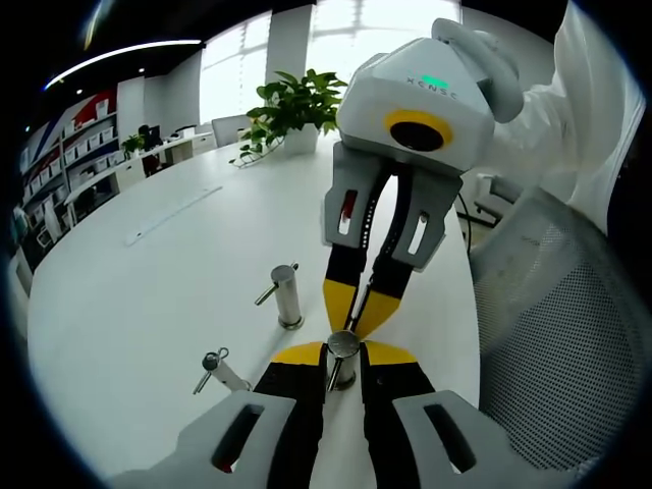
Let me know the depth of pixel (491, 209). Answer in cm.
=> Maybe 142.0 cm.
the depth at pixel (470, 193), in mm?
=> 2065 mm from the camera.
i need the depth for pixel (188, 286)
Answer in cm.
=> 21.9 cm from the camera.
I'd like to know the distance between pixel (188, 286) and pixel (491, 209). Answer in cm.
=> Approximately 189.1 cm.
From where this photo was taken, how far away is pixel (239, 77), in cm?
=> It's 228.0 cm away.
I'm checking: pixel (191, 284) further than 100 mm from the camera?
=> yep
